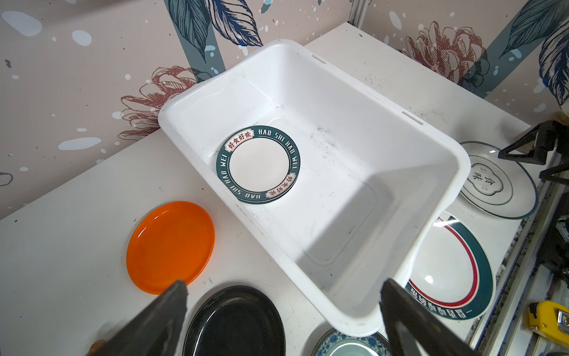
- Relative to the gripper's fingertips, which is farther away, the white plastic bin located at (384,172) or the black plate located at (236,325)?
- the white plastic bin
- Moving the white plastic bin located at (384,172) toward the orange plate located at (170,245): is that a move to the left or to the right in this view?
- left
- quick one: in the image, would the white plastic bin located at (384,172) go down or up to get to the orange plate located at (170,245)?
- down
